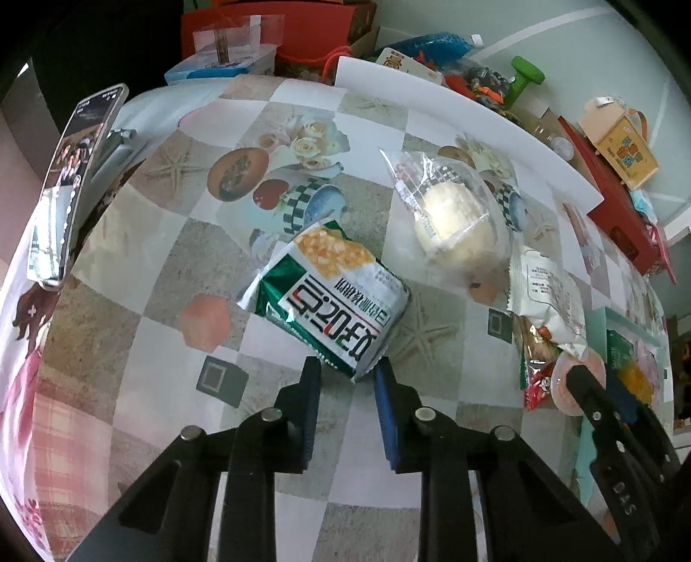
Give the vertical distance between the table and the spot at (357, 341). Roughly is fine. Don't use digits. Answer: Twenty-five millimetres.
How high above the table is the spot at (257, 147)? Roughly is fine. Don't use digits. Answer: Zero millimetres.
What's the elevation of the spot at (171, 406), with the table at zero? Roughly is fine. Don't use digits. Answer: Zero millimetres.
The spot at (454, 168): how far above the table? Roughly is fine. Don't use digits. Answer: Forty-seven millimetres.
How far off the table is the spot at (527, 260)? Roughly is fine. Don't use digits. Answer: Thirty-three millimetres.
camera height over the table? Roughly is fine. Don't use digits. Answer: One hundred thirty-three millimetres.
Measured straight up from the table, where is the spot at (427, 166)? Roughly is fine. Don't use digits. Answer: Forty-five millimetres.
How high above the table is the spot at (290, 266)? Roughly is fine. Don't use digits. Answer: Twenty-eight millimetres.
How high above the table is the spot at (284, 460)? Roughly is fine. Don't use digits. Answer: Fifty-five millimetres.
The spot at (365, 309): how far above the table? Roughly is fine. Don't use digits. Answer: Twenty-six millimetres.
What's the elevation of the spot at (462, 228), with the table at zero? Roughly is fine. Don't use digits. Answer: Thirty-eight millimetres.
